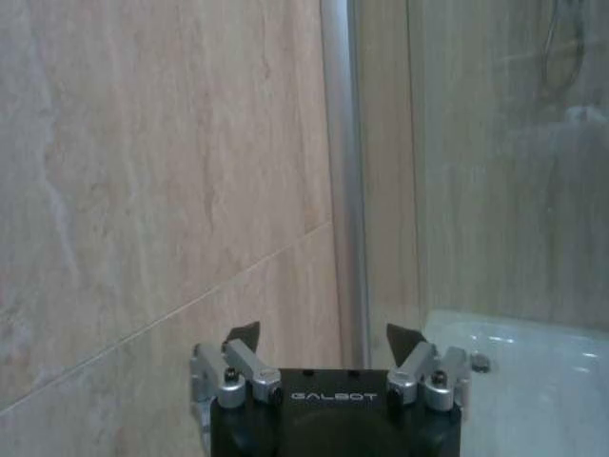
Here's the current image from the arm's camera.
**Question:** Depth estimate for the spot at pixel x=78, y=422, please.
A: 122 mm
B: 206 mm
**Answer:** B

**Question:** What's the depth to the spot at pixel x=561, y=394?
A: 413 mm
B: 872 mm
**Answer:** A

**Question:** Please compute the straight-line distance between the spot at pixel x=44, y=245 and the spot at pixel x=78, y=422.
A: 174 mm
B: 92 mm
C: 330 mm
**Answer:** B

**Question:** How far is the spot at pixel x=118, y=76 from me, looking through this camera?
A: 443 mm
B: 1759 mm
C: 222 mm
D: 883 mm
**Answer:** C

